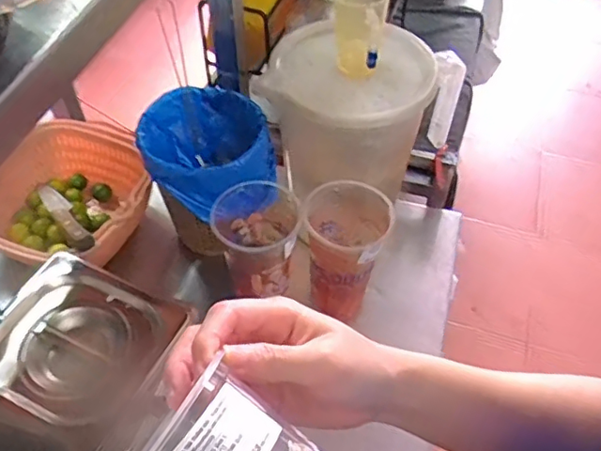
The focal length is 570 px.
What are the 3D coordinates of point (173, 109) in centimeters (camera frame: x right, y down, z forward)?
(-15.4, -14.1, 68.6)

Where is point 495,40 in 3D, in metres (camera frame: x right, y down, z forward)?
(0.643, -0.609, 1.869)

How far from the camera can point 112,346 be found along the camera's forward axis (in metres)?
0.551

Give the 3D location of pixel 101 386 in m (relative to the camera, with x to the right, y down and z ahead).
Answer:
(-0.184, 0.149, 0.524)

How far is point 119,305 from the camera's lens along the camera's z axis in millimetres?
578

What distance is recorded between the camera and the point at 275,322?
0.306 m

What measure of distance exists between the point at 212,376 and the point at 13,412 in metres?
0.331

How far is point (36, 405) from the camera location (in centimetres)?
50.8

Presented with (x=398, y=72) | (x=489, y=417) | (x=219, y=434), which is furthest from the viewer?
(x=398, y=72)

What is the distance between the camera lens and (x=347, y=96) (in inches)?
22.68

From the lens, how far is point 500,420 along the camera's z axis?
1.197 ft

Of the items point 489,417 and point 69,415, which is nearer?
point 489,417

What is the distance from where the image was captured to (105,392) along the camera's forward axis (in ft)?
1.710

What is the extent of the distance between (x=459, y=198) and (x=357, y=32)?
214.6cm

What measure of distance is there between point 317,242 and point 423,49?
0.246m

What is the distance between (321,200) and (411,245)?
0.186m

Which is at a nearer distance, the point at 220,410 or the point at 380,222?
the point at 220,410

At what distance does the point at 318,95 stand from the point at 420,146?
0.908 feet

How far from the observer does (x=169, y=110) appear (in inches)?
26.94

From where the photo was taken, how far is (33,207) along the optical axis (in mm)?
752

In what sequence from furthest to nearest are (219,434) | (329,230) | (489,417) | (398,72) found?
(329,230) > (398,72) > (489,417) > (219,434)

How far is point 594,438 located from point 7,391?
481mm
